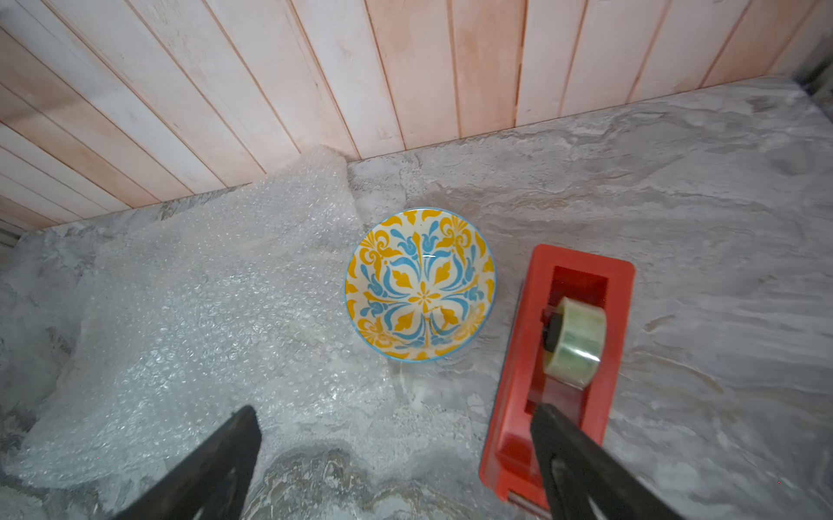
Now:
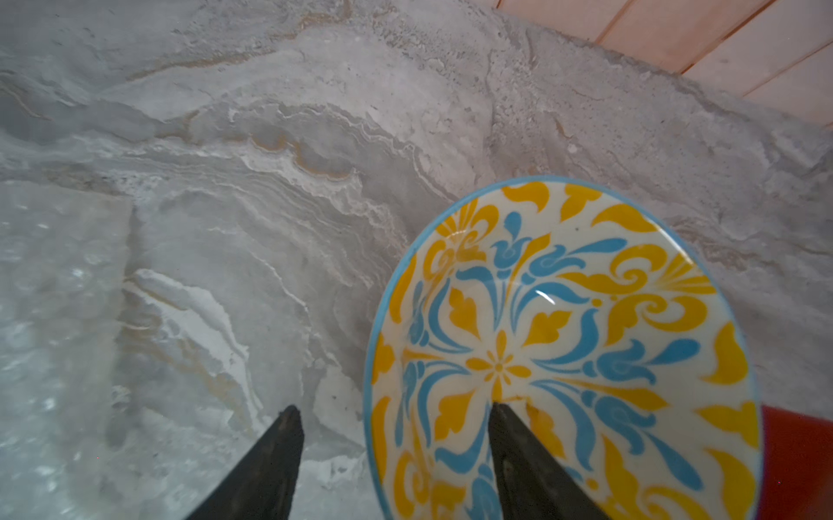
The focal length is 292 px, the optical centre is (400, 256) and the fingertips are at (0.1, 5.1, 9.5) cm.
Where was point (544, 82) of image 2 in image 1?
[428, 170]
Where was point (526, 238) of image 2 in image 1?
[409, 237]
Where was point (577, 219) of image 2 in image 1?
[417, 221]
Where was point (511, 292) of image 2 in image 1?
[422, 263]
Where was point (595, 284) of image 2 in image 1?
[446, 243]
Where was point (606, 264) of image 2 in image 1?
[441, 233]
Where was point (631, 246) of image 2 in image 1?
[439, 222]
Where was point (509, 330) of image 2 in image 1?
[425, 280]
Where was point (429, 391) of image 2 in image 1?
[391, 315]
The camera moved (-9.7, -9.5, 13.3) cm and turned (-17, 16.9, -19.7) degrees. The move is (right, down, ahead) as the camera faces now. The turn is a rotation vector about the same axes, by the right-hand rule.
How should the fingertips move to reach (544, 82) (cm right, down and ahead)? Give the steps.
In image 1: (428, 170)
Lens distortion: small
Corrected for the turn = (428, 170) rotated by (17, -16.9, 19.7) degrees = (388, 67)
Shift in x = 388 - 544 = -156 px
Pixels from centre = 388 - 400 = -12 px
Depth = (focal length * move right - pixels from centre * move ahead) / shift = (292 * (-9.7) - (-12) * 13.3) / (-156) = (-2832.4 - (-159.6)) / (-156) = -2672.8 / (-156) = 17.1 cm
Right of the camera ≈ 8.5 cm
Down from the camera ≈ -9.5 cm
Offset = (right, down, depth) - fingertips = (8.5, -9.5, 17.1) - (0.1, 5.1, 9.5) = (8.4, -14.6, 7.6) cm
Would the fingertips close on that exact spot? no
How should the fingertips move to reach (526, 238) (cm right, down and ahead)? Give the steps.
In image 1: (409, 237)
Lens distortion: small
Corrected for the turn = (409, 237) rotated by (17, -16.9, 19.7) degrees = (342, 133)
Shift in x = 342 - 526 = -184 px
Pixels from centre = 342 - 400 = -58 px
Depth = (focal length * move right - pixels from centre * move ahead) / shift = (292 * (-9.7) - (-58) * 13.3) / (-184) = (-2832.4 - (-771.4)) / (-184) = -2061 / (-184) = 11.2 cm
Right of the camera = (x - centre x) * depth / focal length = (526 - 400) * 11.2 / 292 = 4.8 cm
Down from the camera = (y - centre y) * depth / focal length = (238 - 256) * 11.2 / 292 = -0.7 cm
Offset = (right, down, depth) - fingertips = (4.8, -0.7, 11.2) - (0.1, 5.1, 9.5) = (4.7, -5.8, 1.7) cm
Would the fingertips close on that exact spot? no
